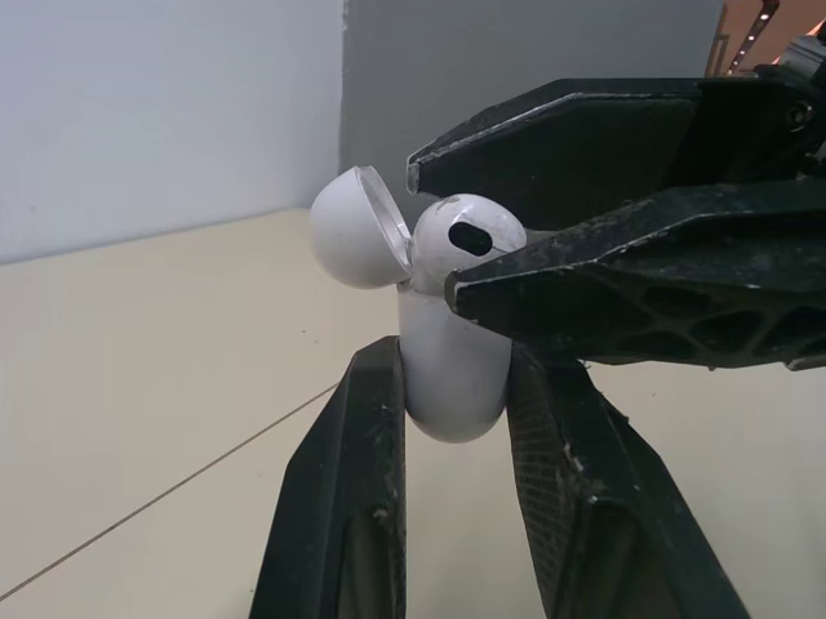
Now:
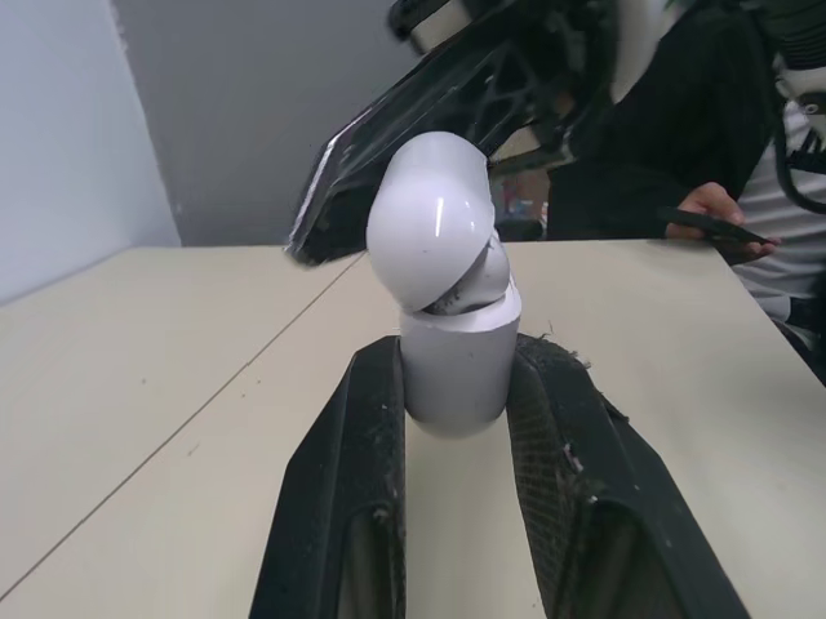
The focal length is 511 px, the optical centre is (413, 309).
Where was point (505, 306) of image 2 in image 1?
moved
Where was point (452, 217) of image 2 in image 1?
moved
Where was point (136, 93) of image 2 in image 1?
[338, 73]
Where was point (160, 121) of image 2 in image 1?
[351, 102]
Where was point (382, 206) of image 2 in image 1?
moved
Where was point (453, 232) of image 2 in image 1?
moved
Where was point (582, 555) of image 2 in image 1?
on the gripper
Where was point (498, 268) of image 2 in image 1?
moved
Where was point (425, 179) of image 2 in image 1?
moved
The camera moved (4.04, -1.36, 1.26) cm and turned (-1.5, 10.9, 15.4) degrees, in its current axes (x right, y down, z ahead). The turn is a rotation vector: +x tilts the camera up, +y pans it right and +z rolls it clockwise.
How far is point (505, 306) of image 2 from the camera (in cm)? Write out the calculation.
Same point in image 1: it moved, so can't triangulate
Depth by eye ≈ 7.8 cm
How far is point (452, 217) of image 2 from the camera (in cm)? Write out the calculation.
Same point in image 1: it moved, so can't triangulate
Depth by eye ≈ 7.1 cm
